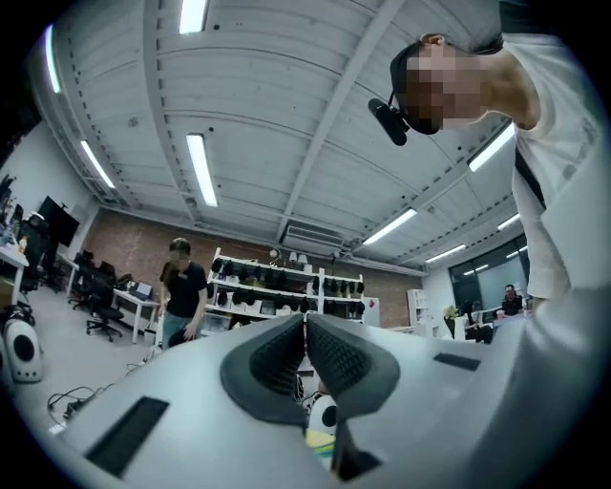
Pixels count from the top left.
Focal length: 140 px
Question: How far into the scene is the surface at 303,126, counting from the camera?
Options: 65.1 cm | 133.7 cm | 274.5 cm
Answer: 133.7 cm

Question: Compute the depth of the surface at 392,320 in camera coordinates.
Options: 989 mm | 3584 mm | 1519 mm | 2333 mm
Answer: 3584 mm

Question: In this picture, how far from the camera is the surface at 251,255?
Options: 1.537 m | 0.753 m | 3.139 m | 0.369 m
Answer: 3.139 m

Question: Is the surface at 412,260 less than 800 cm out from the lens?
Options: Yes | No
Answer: Yes

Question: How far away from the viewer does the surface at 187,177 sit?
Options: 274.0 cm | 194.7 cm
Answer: 194.7 cm

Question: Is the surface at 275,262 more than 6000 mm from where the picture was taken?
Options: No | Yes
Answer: No

